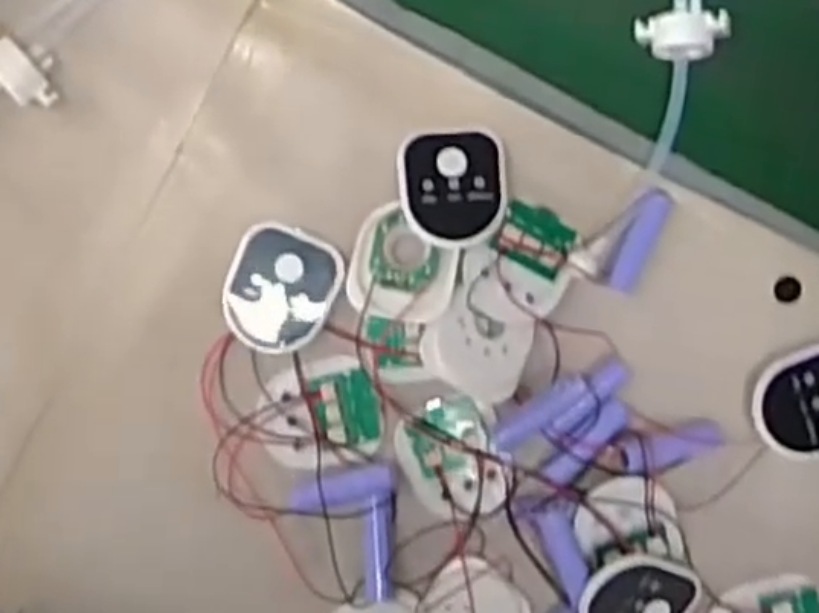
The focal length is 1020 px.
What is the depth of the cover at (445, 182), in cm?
46.9
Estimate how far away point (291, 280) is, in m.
0.47
